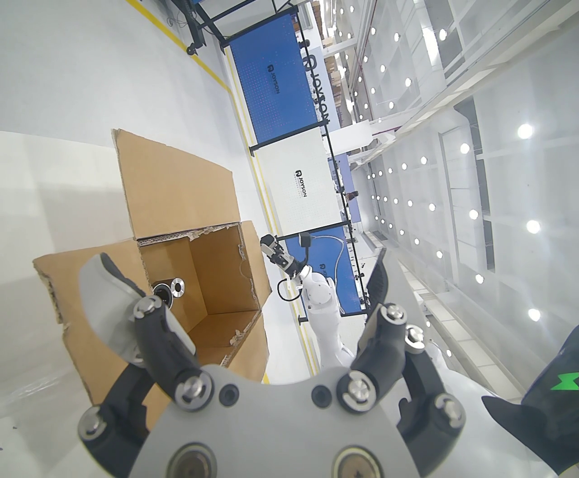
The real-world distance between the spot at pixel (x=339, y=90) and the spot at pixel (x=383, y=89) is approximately 1.29 m.
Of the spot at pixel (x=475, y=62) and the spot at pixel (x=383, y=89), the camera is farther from the spot at pixel (x=383, y=89).
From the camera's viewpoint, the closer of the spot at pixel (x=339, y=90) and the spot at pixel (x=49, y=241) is the spot at pixel (x=49, y=241).
